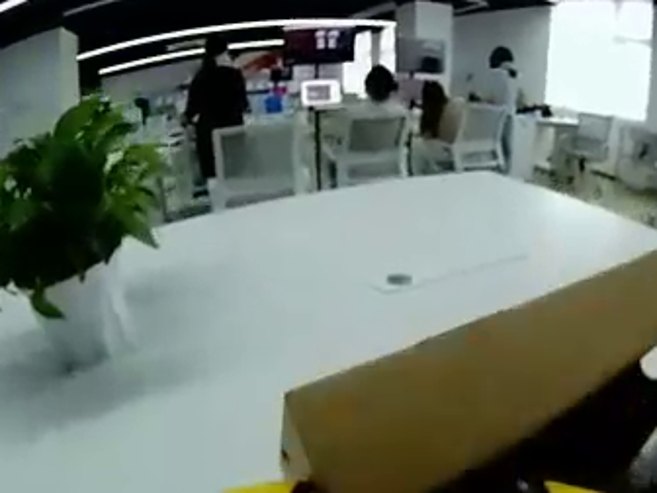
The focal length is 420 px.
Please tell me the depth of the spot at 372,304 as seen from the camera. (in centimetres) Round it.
~57 centimetres.
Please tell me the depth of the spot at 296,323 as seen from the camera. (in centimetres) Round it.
~55 centimetres.
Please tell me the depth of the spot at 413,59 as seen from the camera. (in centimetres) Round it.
~340 centimetres.
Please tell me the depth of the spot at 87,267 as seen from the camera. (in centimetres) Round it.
~46 centimetres.
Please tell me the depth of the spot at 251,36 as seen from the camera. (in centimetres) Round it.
~604 centimetres.
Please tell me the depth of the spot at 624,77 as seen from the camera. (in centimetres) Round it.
~360 centimetres.
